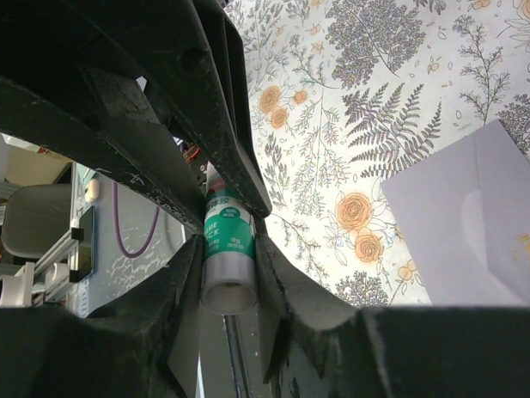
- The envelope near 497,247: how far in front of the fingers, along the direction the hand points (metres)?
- 0.070m
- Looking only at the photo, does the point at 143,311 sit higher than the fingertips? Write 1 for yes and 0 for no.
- 0
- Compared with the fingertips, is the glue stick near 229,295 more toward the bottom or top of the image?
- bottom
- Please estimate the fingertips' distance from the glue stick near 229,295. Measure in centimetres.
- 3.1cm
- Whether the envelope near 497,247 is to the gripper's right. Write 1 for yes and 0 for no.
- 1
